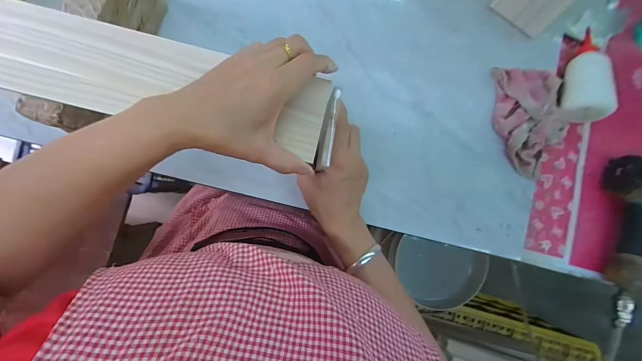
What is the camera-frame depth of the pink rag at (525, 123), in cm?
42.9
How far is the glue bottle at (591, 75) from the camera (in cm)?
44.9
